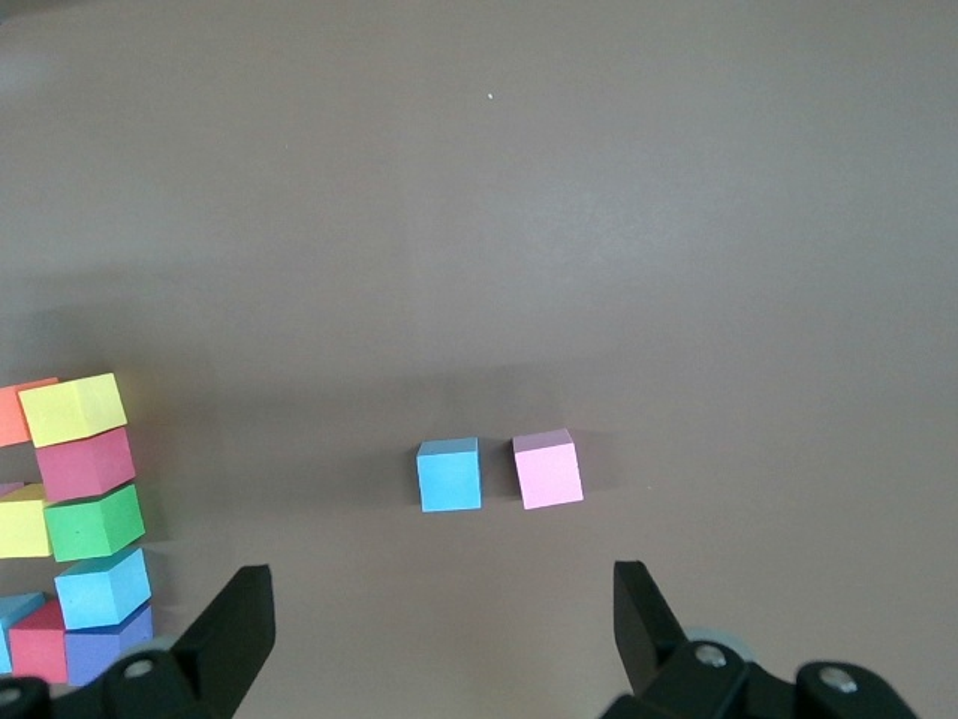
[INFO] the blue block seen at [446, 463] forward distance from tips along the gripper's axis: 42 centimetres.
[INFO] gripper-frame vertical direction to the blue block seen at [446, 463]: Down.
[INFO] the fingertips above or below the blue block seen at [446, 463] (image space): Below.
